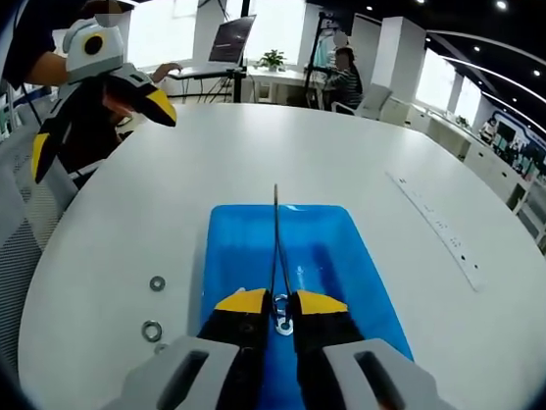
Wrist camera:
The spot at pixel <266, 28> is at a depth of 2909 millimetres.
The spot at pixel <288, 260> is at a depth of 197 millimetres.
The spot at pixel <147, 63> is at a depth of 3030 millimetres.
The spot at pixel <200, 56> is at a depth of 3204 millimetres.
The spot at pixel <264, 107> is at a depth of 651 millimetres.
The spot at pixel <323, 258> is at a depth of 200 millimetres.
